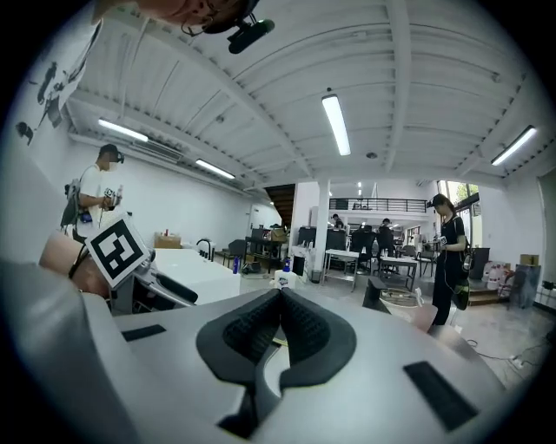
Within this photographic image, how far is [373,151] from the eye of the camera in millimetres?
2292

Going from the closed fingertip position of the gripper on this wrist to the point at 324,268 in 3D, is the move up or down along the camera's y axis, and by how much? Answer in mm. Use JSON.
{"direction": "down", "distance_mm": 1011}

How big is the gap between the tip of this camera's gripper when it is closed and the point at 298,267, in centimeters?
318.2

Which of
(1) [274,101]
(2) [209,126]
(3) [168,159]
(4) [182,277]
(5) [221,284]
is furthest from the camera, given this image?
(3) [168,159]

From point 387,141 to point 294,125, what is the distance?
6.027ft

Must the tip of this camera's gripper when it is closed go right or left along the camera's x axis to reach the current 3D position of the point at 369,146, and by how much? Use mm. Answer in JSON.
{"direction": "right", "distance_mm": 1847}

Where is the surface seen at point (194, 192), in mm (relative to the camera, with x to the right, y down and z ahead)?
(-3168, -1119, 4250)

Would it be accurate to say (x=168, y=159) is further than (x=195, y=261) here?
Yes

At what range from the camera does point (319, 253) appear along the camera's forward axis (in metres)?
3.295

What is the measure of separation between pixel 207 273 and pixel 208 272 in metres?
0.046

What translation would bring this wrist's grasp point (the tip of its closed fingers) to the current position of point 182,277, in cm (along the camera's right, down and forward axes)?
(-92.3, 46.7, 92.3)

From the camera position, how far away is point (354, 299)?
212.9 centimetres

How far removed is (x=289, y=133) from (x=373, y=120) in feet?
5.058

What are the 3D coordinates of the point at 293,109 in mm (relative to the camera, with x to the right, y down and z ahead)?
(199, -1824, 1713)

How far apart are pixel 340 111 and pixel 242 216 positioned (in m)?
5.559

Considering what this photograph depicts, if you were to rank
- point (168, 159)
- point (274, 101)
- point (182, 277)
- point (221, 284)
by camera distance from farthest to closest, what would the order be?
point (168, 159), point (274, 101), point (221, 284), point (182, 277)

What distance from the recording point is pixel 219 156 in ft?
10.158

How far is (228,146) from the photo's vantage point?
9.342ft

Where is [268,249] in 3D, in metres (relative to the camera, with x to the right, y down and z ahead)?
(-0.380, 0.834, 4.160)

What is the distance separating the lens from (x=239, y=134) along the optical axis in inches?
95.71

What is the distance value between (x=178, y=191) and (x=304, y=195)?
4.414 m

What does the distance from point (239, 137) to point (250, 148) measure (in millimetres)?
447

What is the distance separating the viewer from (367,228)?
2949 mm

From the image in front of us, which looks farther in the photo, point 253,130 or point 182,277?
point 253,130

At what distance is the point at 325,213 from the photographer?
132.40 inches

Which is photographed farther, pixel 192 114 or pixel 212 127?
pixel 212 127

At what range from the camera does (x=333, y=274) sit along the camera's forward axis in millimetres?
2979
